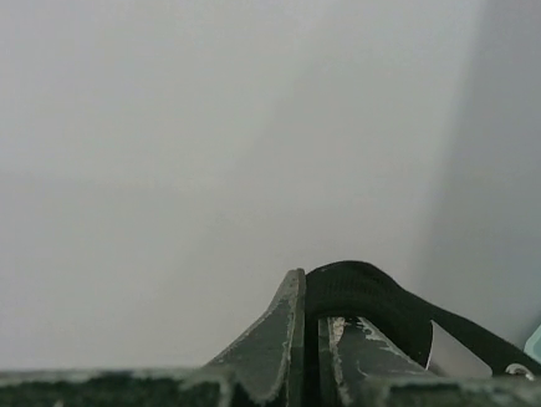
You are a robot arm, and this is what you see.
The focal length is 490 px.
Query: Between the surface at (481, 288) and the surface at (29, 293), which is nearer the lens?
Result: The surface at (29, 293)
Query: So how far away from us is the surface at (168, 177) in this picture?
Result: 45.2 centimeters
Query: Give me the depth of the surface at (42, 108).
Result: 41.1 centimeters
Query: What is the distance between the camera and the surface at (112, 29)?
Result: 41.1 centimeters
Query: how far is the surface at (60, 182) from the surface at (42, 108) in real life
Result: 6.1 centimeters
